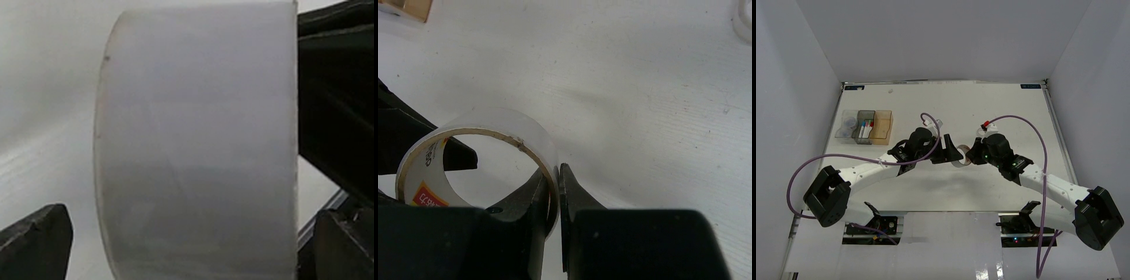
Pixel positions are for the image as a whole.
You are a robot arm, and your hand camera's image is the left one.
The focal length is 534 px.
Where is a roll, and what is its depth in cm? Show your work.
Position in the image: (199, 148)
Endpoints: (94, 151), (297, 151)
Span in the image = 297 - 94 = 203 px
Actual span ≈ 4.7 cm
Depth = focal length * actual span / span in the image = 534 * 4.7 / 203 = 12.4 cm
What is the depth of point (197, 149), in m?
0.120
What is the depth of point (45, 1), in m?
0.249
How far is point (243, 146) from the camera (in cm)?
11.9
